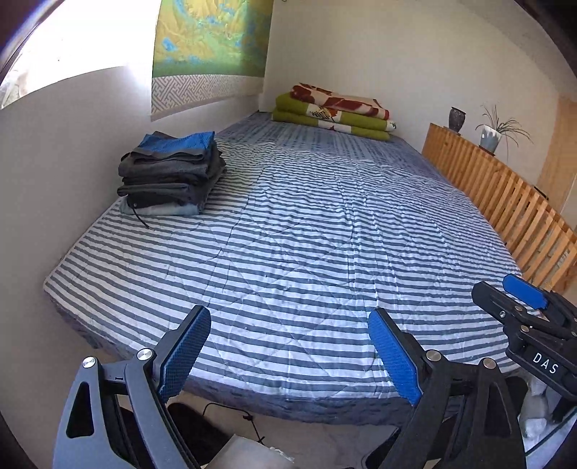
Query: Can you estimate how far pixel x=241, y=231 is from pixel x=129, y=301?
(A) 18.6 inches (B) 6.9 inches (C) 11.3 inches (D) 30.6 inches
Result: C
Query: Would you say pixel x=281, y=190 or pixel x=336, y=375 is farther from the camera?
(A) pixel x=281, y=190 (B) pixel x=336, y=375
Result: A
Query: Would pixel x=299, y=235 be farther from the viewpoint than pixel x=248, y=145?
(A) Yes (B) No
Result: B
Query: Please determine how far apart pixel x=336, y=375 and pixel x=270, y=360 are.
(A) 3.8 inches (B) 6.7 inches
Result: A
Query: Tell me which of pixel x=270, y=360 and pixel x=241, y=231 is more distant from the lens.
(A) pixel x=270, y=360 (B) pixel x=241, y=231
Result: B
